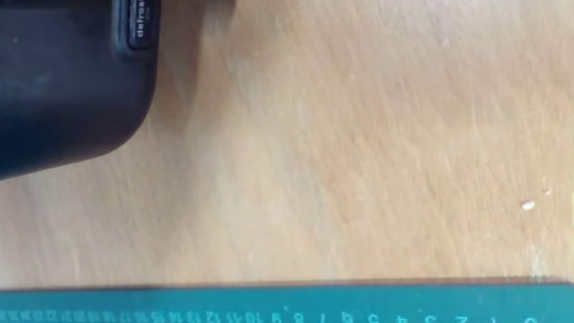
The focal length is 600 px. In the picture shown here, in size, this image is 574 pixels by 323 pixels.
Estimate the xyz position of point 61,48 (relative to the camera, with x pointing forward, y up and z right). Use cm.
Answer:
(25.0, 4.7, -9.4)

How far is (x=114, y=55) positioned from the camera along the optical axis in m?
0.277

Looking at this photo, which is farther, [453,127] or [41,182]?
[41,182]

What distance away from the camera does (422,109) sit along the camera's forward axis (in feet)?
0.926

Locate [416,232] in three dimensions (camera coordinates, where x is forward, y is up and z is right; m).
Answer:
(0.291, -0.034, 0.061)

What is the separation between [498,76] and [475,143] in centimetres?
2.9

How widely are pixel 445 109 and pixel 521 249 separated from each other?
6.9cm

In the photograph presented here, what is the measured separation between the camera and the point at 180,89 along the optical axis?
0.346m

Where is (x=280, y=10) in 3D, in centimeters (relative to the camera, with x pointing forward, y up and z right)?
(31.0, 7.6, -0.3)

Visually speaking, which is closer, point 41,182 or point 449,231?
point 449,231

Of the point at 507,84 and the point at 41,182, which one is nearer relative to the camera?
the point at 507,84

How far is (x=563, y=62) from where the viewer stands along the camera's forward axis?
25.4 centimetres

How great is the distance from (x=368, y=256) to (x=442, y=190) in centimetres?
5.1

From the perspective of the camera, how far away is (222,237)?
34.6 cm

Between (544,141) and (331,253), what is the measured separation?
0.113 meters

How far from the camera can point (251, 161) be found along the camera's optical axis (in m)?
0.330

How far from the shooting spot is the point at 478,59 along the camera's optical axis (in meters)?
0.269

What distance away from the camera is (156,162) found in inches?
14.28

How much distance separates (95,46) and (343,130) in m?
0.123

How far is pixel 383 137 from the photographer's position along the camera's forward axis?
0.960 feet

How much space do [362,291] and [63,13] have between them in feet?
0.626
